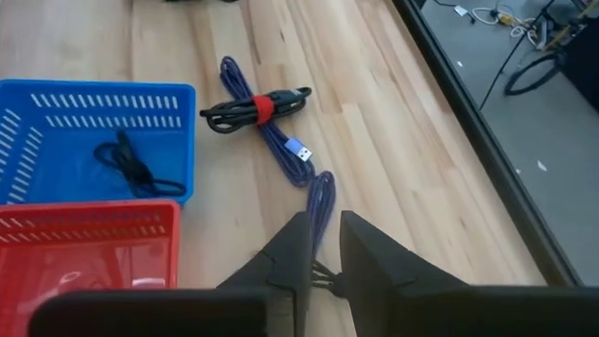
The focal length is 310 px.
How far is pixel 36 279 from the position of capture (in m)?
0.234

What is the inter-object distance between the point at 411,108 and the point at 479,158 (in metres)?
0.104

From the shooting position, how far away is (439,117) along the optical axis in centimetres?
40.2

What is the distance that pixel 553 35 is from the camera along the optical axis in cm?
207.7

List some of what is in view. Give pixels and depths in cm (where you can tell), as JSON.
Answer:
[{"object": "small black cable", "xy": [132, 164]}, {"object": "red strap", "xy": [264, 109], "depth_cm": 31.0}, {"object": "thin blue-purple braided USB cable", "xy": [301, 164]}]

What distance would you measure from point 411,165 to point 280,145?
0.502ft

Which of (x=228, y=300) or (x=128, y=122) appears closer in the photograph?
(x=228, y=300)

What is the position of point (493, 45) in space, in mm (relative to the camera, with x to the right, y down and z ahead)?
(1248, -789, 1989)

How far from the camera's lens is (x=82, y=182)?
0.909 feet

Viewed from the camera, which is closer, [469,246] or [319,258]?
[319,258]

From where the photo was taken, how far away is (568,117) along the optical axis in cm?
177.7

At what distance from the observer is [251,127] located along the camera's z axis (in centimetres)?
34.0

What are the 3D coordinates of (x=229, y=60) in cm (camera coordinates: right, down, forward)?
(-7.9, -12.3, 35.2)

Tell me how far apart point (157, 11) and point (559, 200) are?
72.11 inches

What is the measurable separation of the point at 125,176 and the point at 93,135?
0.207ft

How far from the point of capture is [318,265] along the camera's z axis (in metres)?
0.260

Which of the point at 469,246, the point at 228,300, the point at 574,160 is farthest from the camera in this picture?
the point at 574,160

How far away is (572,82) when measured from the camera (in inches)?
75.57
